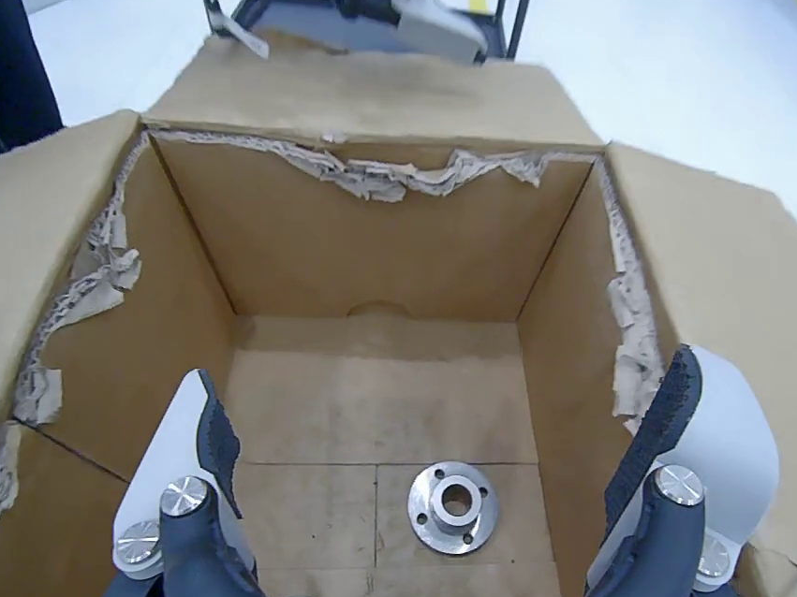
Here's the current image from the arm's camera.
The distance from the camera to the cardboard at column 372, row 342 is 332 mm.
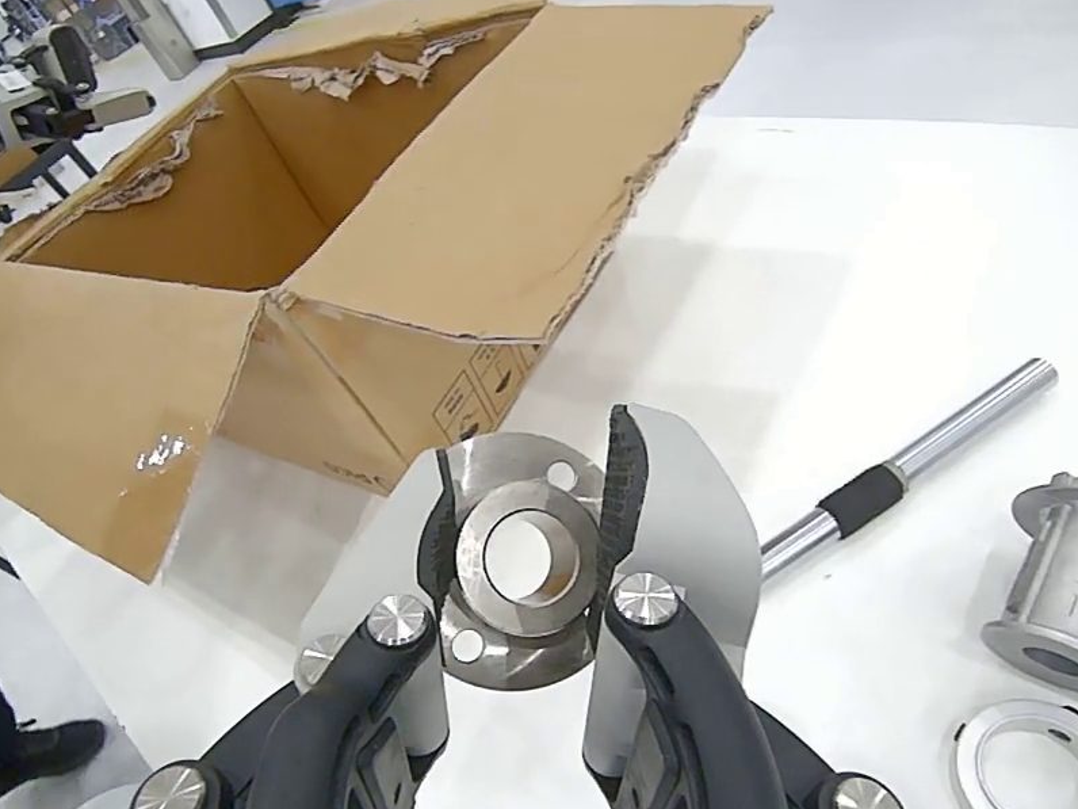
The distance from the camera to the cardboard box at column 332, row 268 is 253 mm.
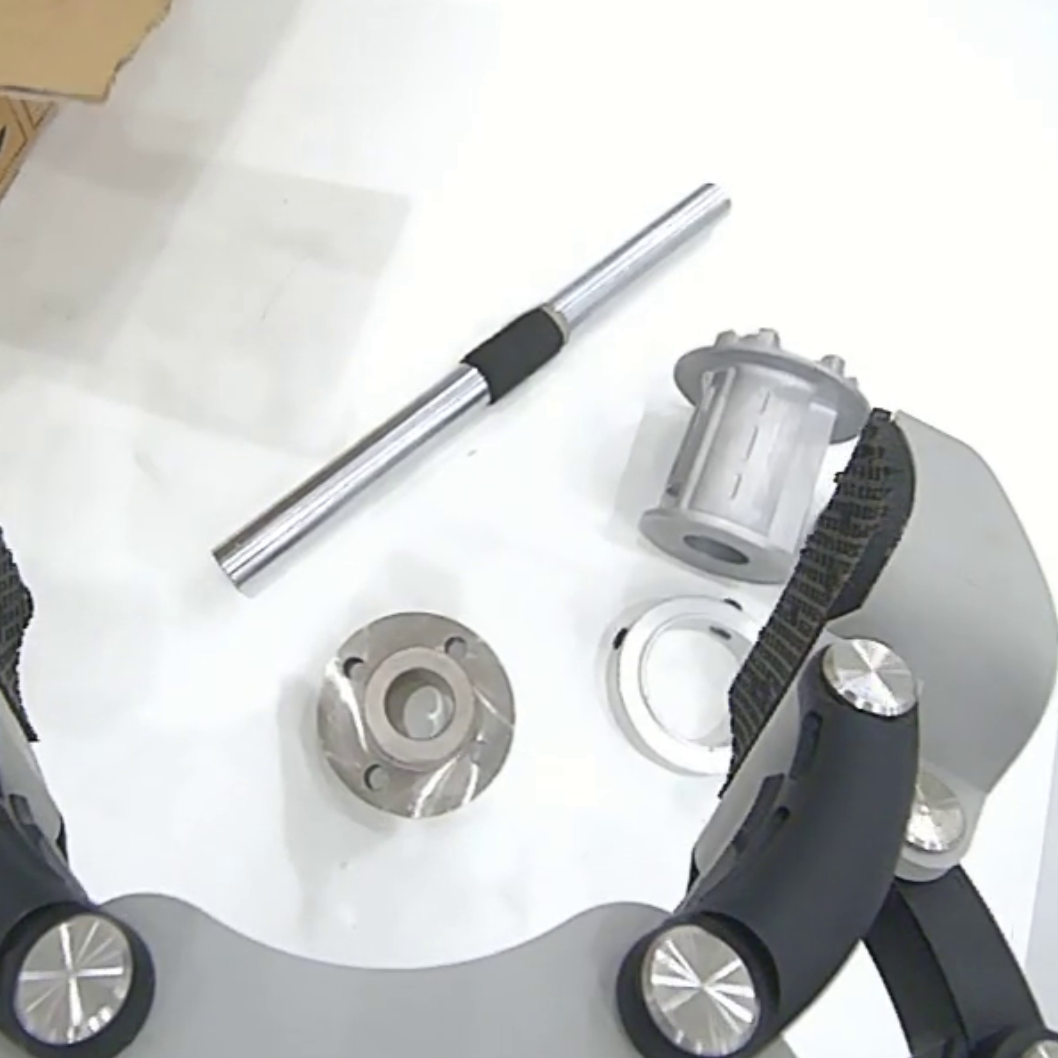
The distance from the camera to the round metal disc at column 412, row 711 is 241 mm.
